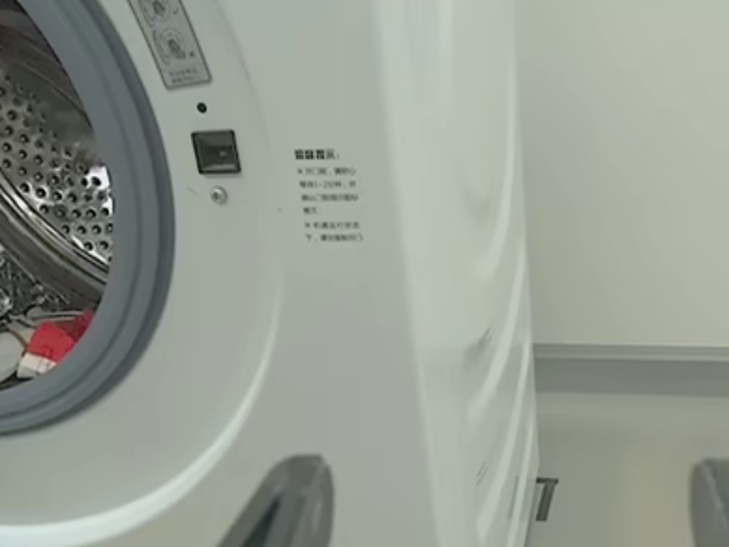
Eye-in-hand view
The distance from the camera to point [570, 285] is 95.1 cm.
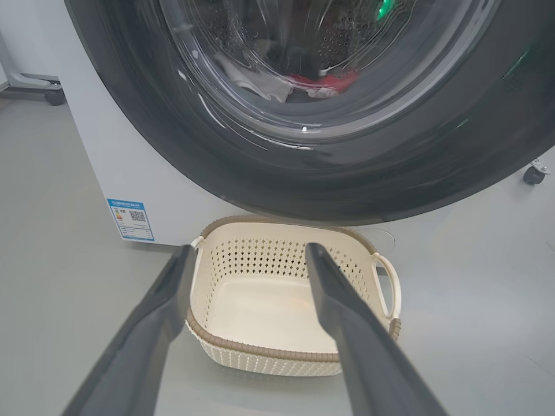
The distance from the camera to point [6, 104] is 70.3 cm.
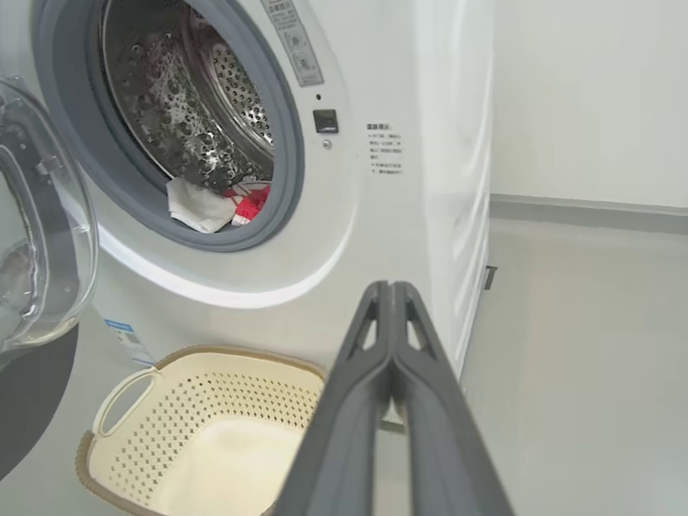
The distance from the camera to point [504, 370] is 59.9 cm.
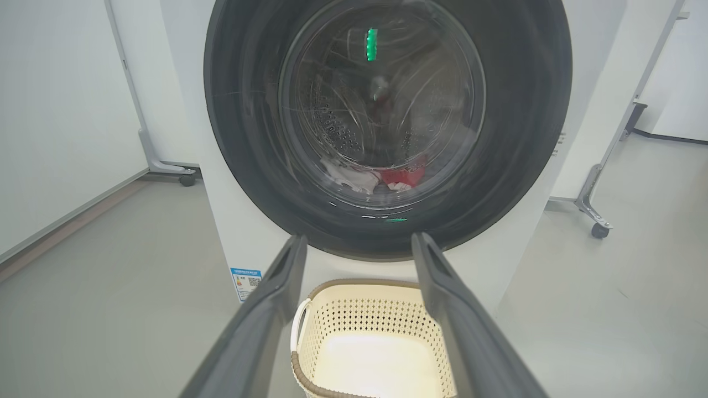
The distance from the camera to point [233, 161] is 36.2 cm.
